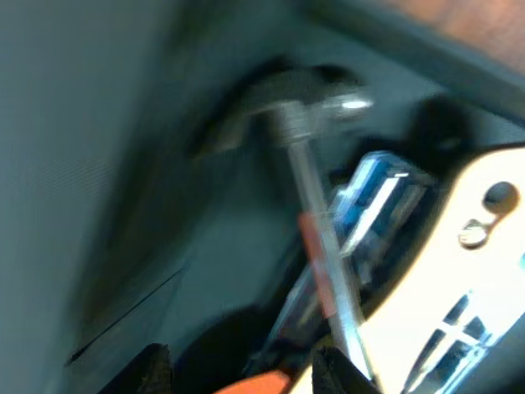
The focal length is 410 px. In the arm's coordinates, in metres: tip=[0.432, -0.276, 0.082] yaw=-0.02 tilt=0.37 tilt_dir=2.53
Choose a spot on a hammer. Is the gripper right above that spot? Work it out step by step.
Hammer: pixel (292, 113)
Spot straight below the gripper: (300, 259)
Error right in the image ≈ 0.000 m
Error up in the image ≈ 0.058 m
Image right, in the arm's axes = (cos(yaw), sin(yaw)) = (cos(-0.02), sin(-0.02)) = (1.000, -0.020)
Image up, in the arm's axes = (-sin(yaw), cos(yaw)) = (0.020, 1.000)
Move = error right × image right + error up × image up = 0.000 × (1.000, -0.020) + 0.058 × (0.020, 1.000) = (0.001, 0.058) m
New position = tip + move = (0.432, -0.276) + (0.001, 0.058) = (0.433, -0.218) m
Length of the move = √(0.001² + 0.058²) = 0.058 m
Lined up (within 0.02 m)? 0.058 ≥ 0.02, so no
